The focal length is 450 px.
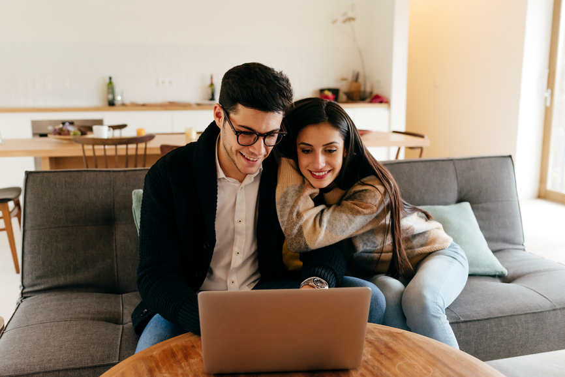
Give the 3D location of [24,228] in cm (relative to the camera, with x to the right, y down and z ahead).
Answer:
(-93, 14, 160)

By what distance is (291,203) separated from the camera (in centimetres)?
139

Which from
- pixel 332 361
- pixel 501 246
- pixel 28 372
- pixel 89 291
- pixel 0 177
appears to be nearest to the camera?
pixel 332 361

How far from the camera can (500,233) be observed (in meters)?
1.97

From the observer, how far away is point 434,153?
18.7 feet

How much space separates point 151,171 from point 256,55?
162 inches

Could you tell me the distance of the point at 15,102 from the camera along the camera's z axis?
461cm

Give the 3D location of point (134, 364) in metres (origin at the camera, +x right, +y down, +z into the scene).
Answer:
(-0.29, 0.35, 0.88)

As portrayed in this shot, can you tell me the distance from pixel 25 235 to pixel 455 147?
479 cm

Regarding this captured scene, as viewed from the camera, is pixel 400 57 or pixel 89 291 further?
pixel 400 57

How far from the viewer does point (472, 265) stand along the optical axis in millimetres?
1750

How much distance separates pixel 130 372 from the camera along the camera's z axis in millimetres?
853

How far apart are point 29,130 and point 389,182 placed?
389 cm

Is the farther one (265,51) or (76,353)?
(265,51)

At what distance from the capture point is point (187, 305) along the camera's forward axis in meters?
1.09

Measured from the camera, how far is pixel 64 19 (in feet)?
15.1

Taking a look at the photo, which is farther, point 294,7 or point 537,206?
point 294,7

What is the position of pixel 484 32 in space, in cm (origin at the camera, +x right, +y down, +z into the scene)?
(212, -164, 468)

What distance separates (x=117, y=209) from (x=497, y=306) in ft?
4.55

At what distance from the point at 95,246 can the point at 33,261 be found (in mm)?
209

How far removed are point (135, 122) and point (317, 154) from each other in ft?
11.1

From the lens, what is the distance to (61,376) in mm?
1175

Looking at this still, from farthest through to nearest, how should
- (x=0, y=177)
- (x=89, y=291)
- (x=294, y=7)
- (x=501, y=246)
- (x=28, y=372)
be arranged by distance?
1. (x=294, y=7)
2. (x=0, y=177)
3. (x=501, y=246)
4. (x=89, y=291)
5. (x=28, y=372)
